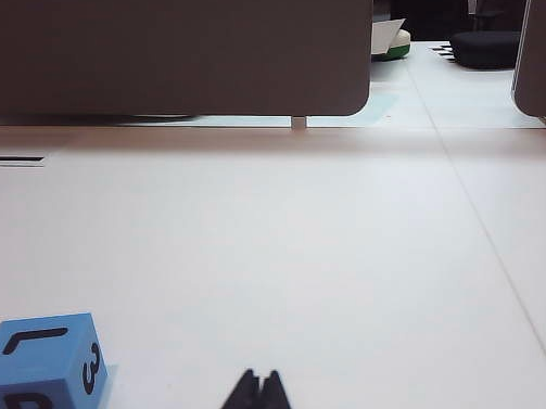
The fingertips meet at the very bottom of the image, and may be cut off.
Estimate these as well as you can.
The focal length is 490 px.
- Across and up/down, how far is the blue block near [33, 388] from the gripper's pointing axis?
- Left 13 centimetres / down 13 centimetres
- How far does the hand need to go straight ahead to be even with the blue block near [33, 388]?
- 10 centimetres
